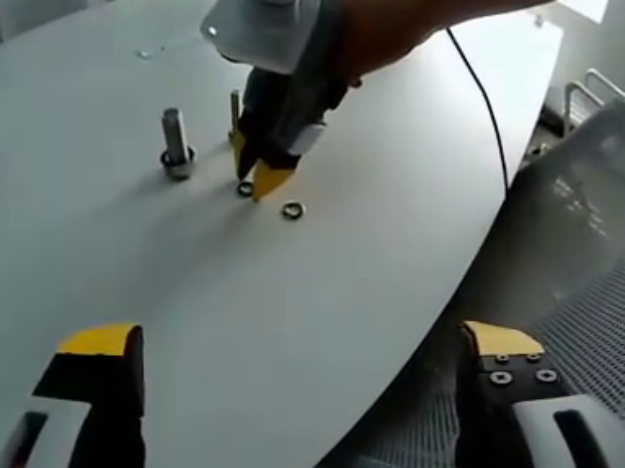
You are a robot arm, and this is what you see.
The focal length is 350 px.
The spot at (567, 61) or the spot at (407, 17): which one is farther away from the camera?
The spot at (567, 61)
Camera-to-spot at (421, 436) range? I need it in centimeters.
19.3 cm
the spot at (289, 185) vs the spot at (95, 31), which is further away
The spot at (95, 31)
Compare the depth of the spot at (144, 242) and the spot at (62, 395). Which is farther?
The spot at (144, 242)
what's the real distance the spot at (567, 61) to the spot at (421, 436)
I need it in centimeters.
258.4 cm
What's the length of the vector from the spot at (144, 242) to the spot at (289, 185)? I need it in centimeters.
14.3 cm
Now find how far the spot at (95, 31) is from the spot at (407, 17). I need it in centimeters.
76.3 cm
